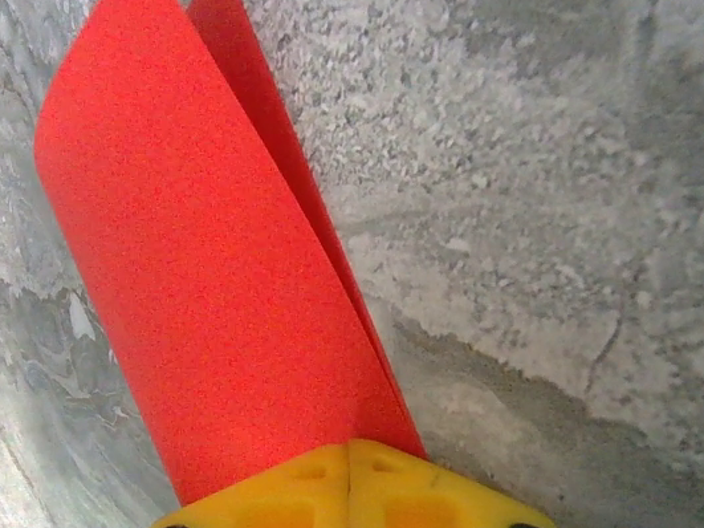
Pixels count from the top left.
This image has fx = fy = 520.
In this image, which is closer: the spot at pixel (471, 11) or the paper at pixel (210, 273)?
The spot at pixel (471, 11)

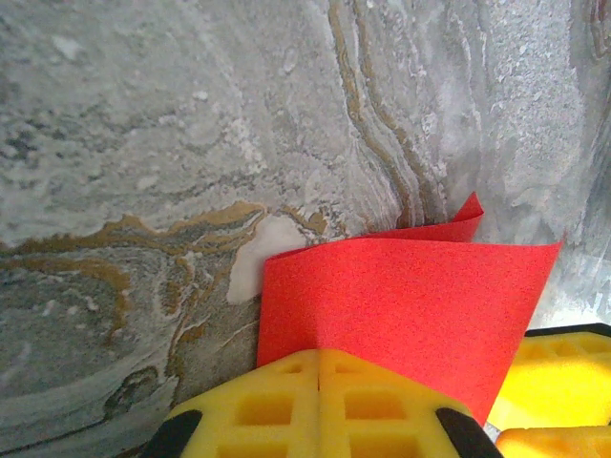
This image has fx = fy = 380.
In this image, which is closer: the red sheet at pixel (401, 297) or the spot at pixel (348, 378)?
The spot at pixel (348, 378)

